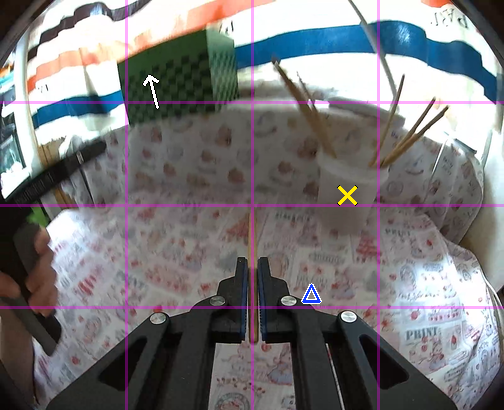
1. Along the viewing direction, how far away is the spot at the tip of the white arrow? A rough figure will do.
208 millimetres
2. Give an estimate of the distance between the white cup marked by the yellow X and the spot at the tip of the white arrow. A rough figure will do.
326 millimetres
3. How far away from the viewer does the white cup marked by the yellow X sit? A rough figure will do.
209 millimetres
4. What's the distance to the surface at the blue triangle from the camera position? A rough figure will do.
182 millimetres
